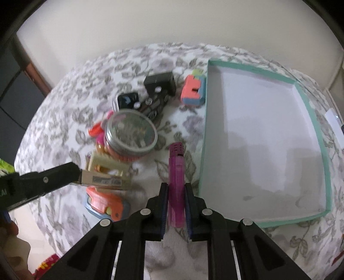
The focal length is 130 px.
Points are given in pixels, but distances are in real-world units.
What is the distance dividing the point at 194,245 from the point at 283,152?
0.188m

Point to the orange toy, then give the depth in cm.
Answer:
[105, 202], 14.7 cm

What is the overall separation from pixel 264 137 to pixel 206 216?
167 millimetres

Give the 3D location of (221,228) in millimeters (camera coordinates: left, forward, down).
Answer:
(-27, 63, 44)

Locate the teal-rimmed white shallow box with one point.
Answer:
(309, 107)

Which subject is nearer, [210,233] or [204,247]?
[210,233]

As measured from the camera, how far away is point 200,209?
8.6 centimetres

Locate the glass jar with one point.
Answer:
[130,133]

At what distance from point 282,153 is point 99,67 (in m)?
0.612

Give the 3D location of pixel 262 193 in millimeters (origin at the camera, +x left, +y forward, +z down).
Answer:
(-117, 141, 55)

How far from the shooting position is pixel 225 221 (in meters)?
0.069

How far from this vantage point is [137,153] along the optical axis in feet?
0.498

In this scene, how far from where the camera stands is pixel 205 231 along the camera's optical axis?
6.7cm

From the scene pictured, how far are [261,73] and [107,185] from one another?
35.6 centimetres

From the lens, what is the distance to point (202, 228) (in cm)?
6.9

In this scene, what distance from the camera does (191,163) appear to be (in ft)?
0.578

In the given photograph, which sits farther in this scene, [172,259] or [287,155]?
[287,155]

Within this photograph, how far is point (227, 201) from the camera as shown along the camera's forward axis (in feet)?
0.482

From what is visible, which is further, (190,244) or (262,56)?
(262,56)

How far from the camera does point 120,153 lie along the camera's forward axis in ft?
0.486
